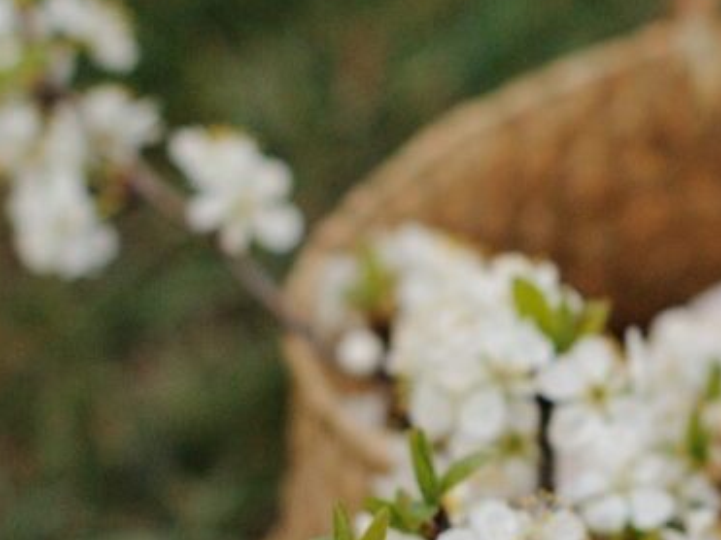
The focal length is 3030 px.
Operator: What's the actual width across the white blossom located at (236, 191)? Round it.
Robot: about 3 cm
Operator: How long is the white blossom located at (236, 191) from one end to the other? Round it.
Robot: about 5 cm
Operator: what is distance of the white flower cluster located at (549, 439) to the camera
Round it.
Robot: about 76 cm
